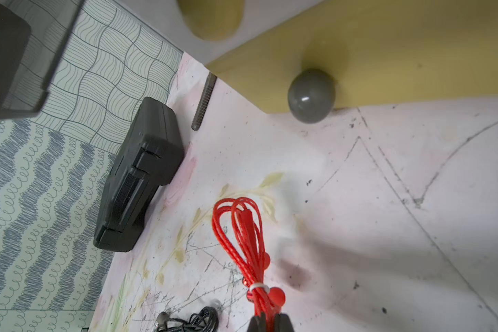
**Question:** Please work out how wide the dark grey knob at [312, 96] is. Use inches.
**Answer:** 1.1 inches

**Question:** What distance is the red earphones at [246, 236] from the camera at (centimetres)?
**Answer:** 12.5 centimetres

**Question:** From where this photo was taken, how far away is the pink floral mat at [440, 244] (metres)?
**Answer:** 0.104 metres

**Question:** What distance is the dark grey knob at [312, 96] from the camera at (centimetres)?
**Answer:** 13.1 centimetres

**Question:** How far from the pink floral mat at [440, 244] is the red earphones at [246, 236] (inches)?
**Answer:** 3.6 inches

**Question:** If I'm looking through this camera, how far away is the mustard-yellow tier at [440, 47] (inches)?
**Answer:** 3.6 inches

